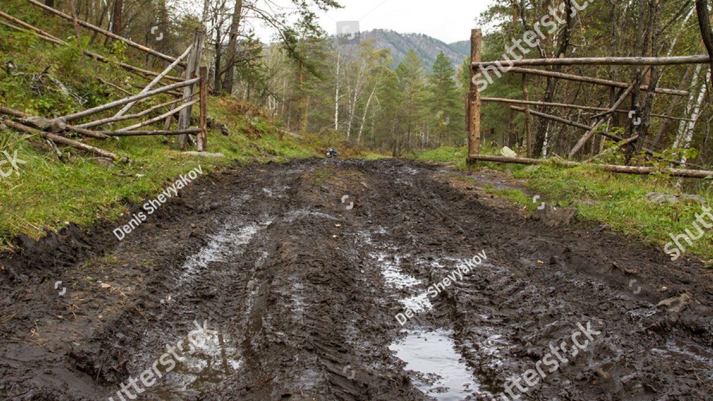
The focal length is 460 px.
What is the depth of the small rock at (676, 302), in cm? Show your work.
Edge pixels: (657, 306), (690, 295)
True span ≈ 26.1 cm
Span in pixels = √((690 − 657)² + (306 − 295)²) = 35 px
Depth = focal length × true span ÷ span in pixels = 460 × 26.1 ÷ 35 = 343.0 cm
